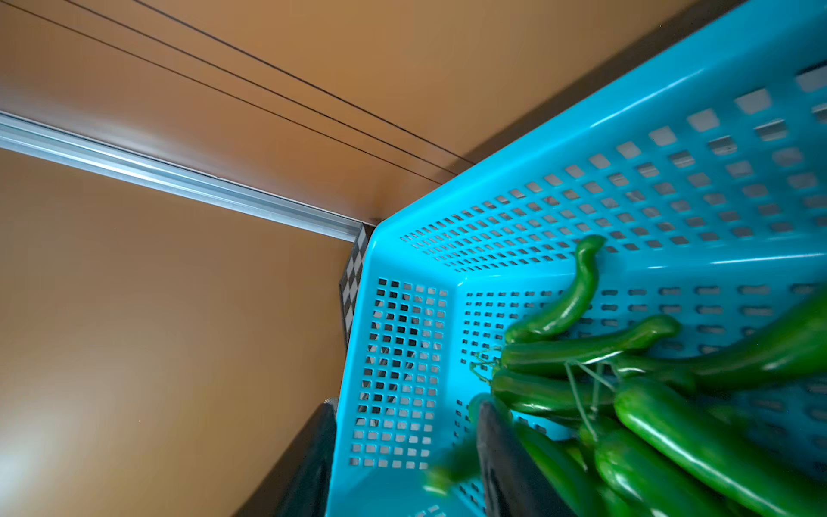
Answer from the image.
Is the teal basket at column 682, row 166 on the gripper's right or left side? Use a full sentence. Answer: Relative to the end effector, the teal basket at column 682, row 166 falls on the right.
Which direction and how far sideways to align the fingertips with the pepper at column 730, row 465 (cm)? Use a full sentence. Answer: The lateral move that lines the hand up with the pepper at column 730, row 465 is 11.1 cm right.
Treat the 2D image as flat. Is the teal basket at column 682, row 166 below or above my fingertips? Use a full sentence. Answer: In the 2D image, the teal basket at column 682, row 166 is above the fingertips.
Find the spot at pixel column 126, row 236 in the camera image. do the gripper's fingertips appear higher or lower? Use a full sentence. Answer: In the camera image, the gripper's fingertips appear lower than the spot at pixel column 126, row 236.
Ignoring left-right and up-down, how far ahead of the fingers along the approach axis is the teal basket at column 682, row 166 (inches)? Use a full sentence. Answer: Along where the gripper points, the separation between its tips and the teal basket at column 682, row 166 is 2.1 in.
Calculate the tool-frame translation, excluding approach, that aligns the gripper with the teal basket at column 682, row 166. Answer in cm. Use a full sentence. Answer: The sideways and vertical offset from the gripper's axis to the teal basket at column 682, row 166 is 10.8 cm right and 6.5 cm up.
